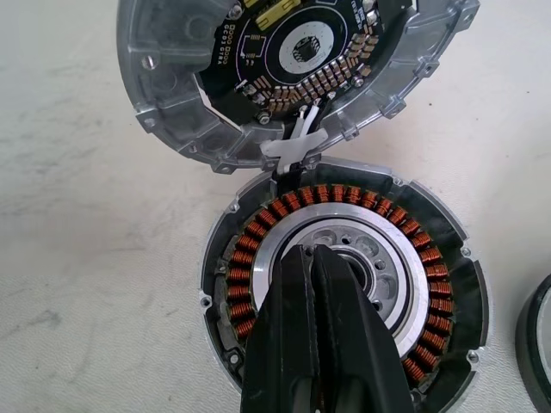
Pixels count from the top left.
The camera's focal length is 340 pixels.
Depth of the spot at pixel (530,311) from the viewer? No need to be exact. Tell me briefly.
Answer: From where the picture was taken, the spot at pixel (530,311) is about 12 cm away.
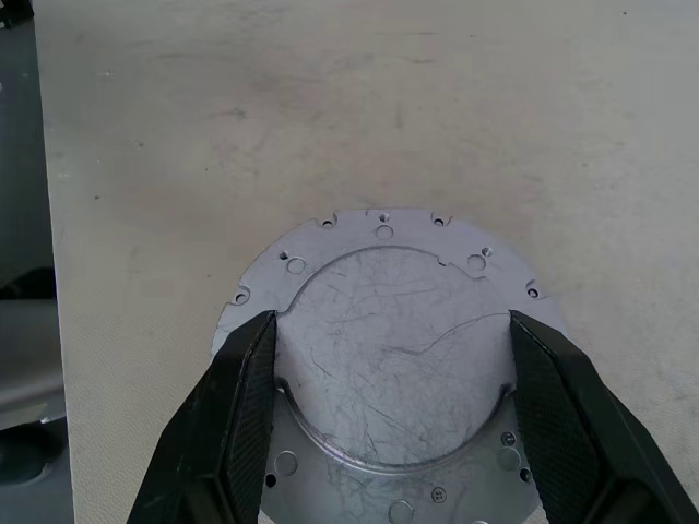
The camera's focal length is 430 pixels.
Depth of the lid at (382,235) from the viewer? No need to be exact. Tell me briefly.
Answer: From where the picture was taken, the lid at (382,235) is about 11 cm away.
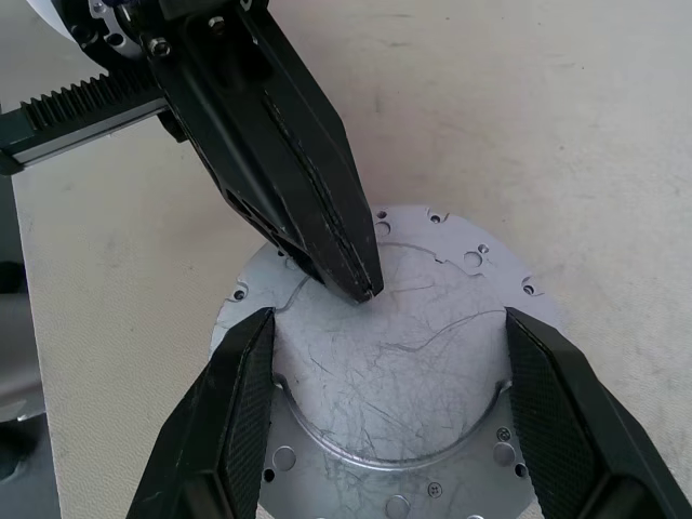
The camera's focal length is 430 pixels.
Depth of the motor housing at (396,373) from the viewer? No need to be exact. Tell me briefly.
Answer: From where the picture was taken, the motor housing at (396,373) is about 9 cm away.
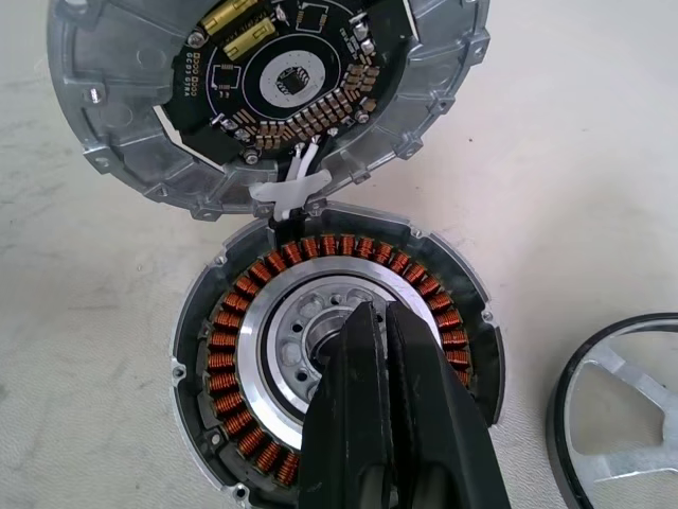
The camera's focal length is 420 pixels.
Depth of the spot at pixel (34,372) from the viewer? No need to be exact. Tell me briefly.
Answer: From where the picture was taken, the spot at pixel (34,372) is about 13 cm away.
